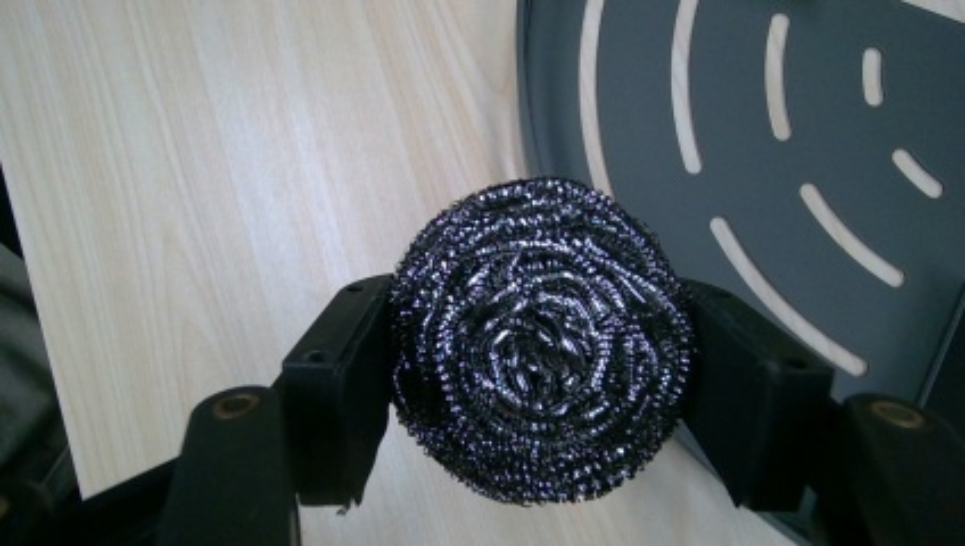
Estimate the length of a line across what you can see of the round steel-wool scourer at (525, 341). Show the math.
True size: about 4.5 cm
Edge pixels: (399, 347), (692, 334)
Apparent size = sqrt((692 - 399)^2 + (347 - 334)^2) = 293 px
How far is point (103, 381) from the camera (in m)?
0.224
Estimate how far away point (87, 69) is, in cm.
23.4
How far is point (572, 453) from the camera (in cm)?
7.2
